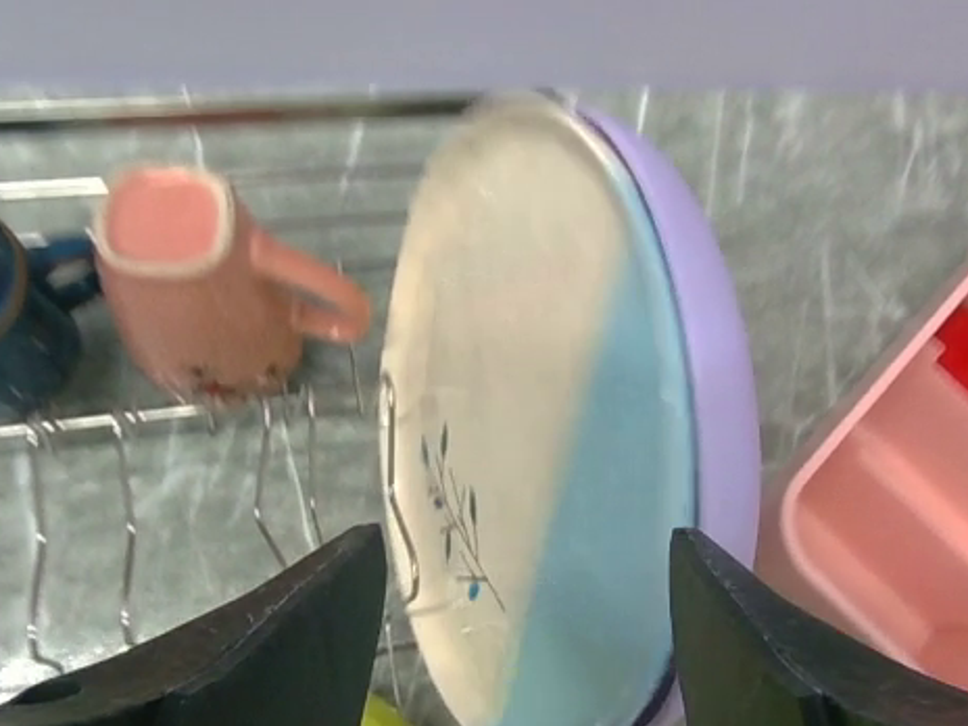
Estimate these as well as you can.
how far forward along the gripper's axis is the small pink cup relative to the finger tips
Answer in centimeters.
about 13.4 centimetres

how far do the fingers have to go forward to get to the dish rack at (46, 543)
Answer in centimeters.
about 10.4 centimetres

